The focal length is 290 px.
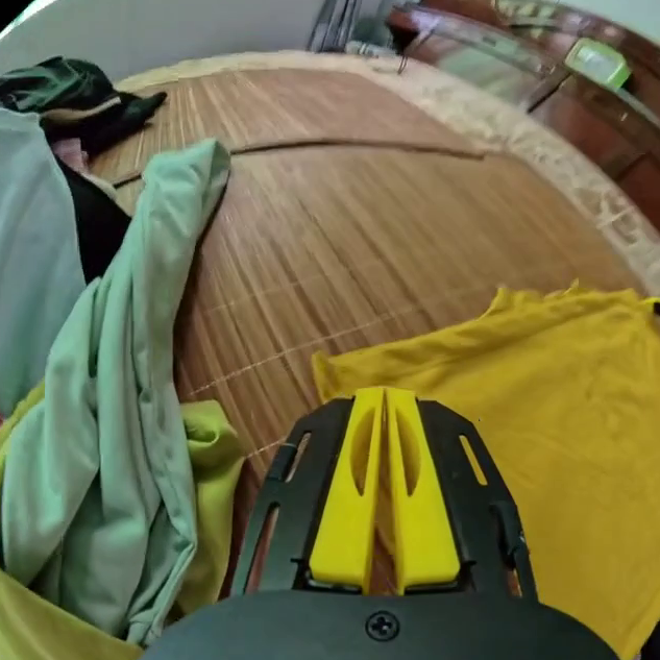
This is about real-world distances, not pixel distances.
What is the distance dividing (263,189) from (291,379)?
0.26 meters

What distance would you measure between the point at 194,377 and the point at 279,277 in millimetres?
118

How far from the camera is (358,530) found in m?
0.06

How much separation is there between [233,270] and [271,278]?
3.9 centimetres

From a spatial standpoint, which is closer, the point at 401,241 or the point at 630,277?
the point at 401,241

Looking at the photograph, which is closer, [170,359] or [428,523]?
[428,523]

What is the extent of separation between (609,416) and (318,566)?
364mm

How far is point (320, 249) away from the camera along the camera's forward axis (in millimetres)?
304

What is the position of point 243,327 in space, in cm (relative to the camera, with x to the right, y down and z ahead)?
(-7.2, -0.3, 24.3)

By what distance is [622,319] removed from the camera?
0.33 metres

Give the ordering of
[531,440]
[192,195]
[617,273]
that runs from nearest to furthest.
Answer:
1. [531,440]
2. [192,195]
3. [617,273]

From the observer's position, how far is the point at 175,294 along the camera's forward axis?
22.3 cm

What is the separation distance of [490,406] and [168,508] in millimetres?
243

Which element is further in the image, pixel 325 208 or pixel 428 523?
pixel 325 208

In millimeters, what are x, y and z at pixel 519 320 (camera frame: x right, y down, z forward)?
(197, -18, 269)

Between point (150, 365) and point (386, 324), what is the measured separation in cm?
18.9

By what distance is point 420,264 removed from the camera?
314 mm

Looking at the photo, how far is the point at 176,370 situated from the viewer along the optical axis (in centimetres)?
21.5

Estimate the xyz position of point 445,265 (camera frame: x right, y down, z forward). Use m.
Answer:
(0.129, -0.079, 0.321)

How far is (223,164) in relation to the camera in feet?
1.14

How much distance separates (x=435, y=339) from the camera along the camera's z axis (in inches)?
9.31

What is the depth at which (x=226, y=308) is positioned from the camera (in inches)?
9.93

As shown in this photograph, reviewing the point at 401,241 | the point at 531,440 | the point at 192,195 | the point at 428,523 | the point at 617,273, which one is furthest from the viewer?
the point at 617,273
